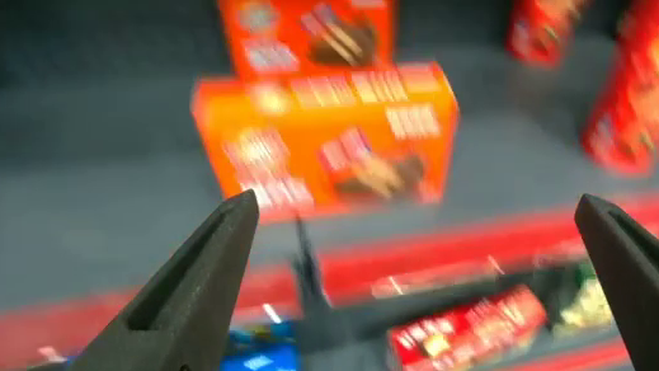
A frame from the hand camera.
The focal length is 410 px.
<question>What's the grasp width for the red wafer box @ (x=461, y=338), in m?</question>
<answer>0.097 meters</answer>
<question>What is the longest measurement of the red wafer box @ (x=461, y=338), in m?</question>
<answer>0.259 meters</answer>
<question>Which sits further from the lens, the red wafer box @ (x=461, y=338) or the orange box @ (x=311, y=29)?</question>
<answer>the red wafer box</answer>
